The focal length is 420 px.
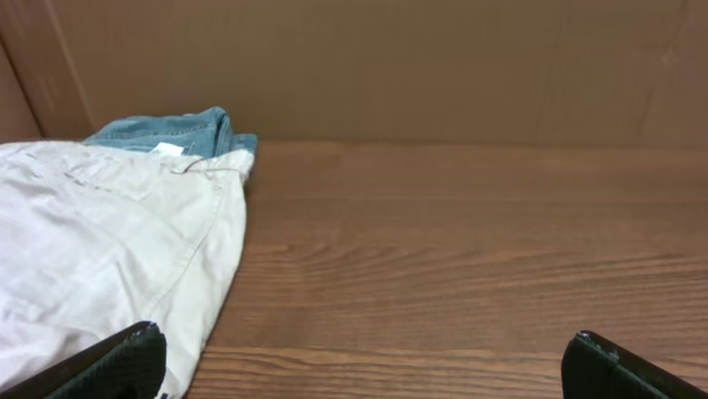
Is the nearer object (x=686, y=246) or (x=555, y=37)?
(x=686, y=246)

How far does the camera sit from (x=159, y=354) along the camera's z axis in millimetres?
95

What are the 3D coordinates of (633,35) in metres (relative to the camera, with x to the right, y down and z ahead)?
(0.359, -0.211, 0.524)

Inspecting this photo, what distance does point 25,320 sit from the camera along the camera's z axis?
0.271 meters

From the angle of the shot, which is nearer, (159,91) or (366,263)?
(366,263)

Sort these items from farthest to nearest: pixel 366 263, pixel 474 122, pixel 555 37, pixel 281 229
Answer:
pixel 474 122 > pixel 555 37 > pixel 281 229 > pixel 366 263

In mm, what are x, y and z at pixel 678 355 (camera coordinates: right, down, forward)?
(234, 112, 293)

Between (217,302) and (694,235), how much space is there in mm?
463

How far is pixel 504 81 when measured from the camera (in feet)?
1.862

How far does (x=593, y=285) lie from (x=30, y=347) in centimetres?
41.3

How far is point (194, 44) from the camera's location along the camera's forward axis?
583 millimetres

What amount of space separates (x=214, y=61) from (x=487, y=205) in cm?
41.6

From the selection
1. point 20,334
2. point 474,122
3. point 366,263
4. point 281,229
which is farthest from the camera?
point 474,122

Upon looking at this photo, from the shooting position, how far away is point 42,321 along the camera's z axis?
0.273 meters

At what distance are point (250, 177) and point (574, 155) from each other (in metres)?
0.444

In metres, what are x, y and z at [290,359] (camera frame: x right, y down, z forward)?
(-0.045, 0.112, 0.299)

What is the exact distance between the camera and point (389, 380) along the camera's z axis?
0.930 feet

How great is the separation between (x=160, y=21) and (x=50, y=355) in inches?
18.44

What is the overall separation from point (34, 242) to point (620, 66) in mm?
682

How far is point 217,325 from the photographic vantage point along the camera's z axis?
1.074ft

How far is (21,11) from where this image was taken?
586 millimetres

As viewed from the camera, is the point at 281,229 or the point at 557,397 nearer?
the point at 557,397

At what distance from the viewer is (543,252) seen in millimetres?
396
